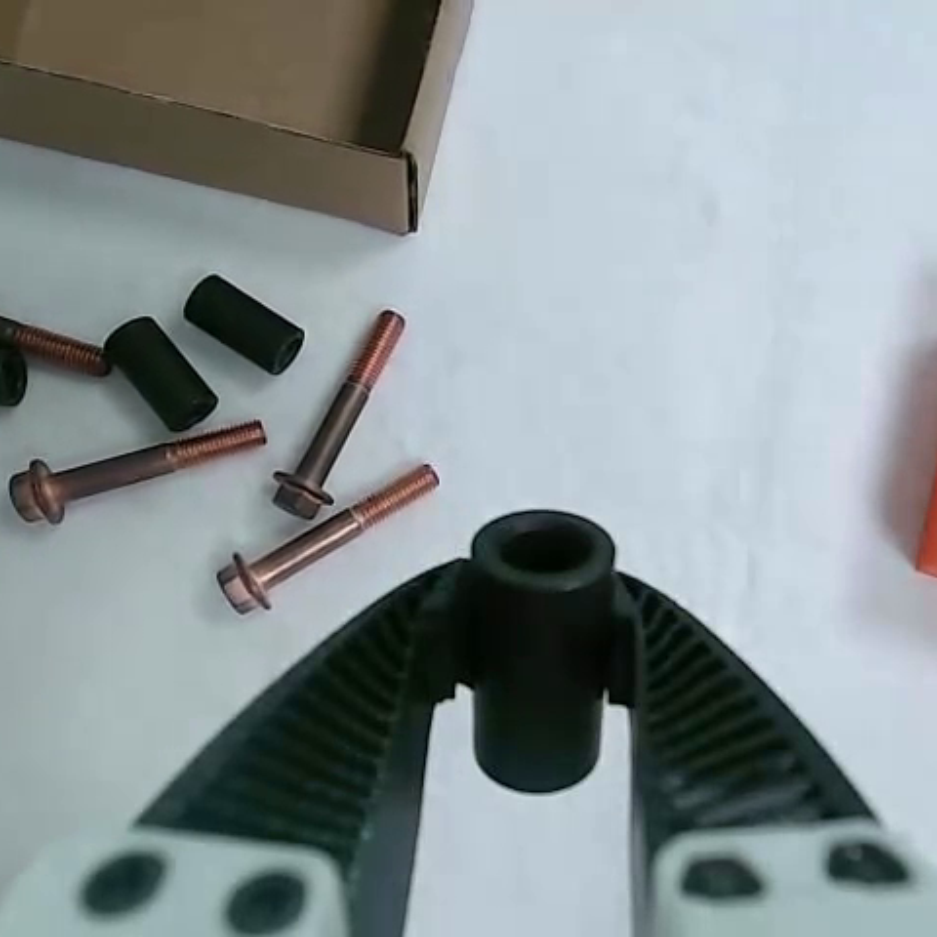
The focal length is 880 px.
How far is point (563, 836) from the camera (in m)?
0.282
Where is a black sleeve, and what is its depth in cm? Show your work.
Position in the image: (541, 684)
Endpoints: (539, 509), (557, 792)
Size in the image = √((557 − 539)² + (792 − 509)²) = 284 px
Real size ≈ 4.4 cm
Distance = focal length × real size ÷ size in the image = 880 × 4.4 ÷ 284 = 13.6 cm
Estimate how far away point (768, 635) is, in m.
0.303
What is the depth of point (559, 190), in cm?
31.8
